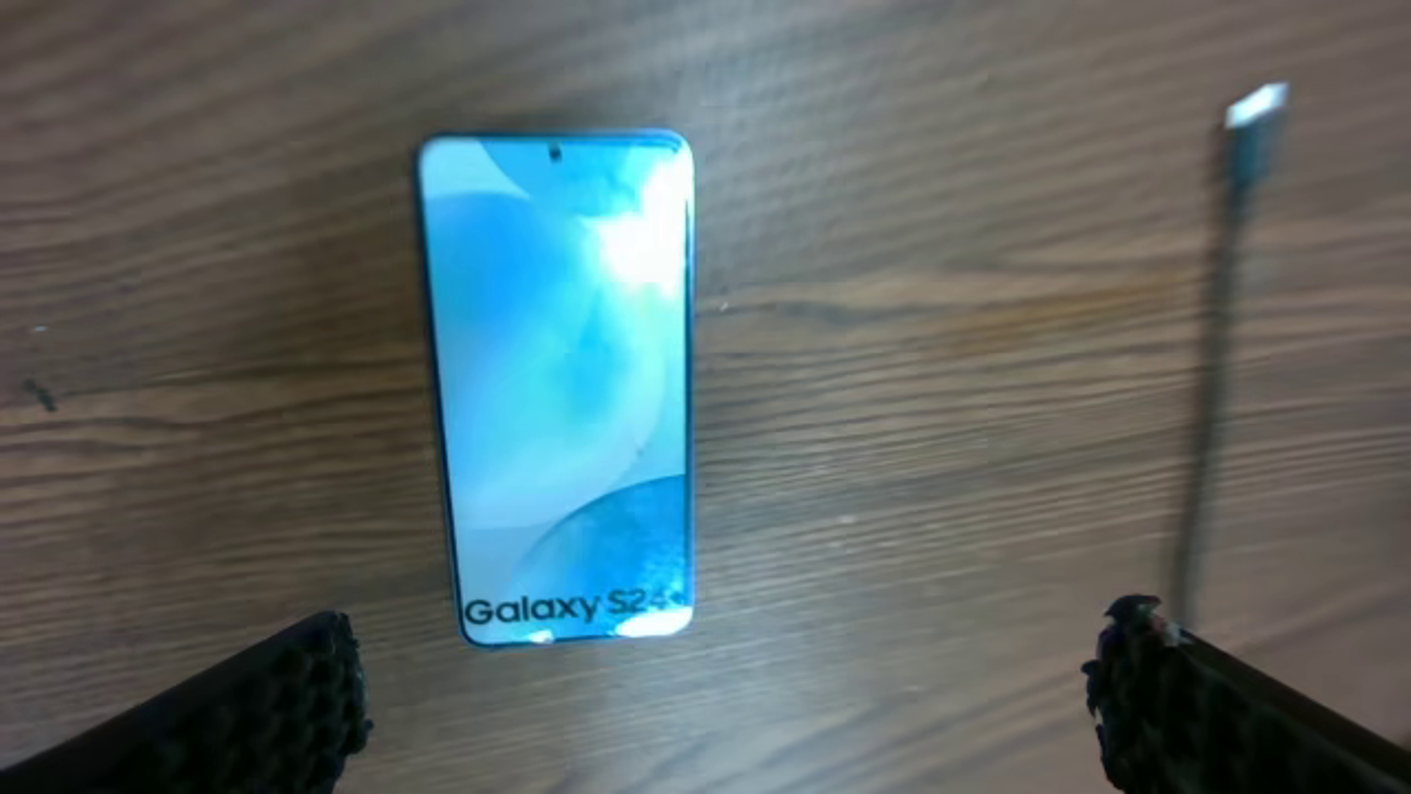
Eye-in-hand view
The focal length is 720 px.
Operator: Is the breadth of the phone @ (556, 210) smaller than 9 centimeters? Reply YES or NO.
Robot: YES
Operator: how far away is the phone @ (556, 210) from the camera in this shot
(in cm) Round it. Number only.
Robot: 20
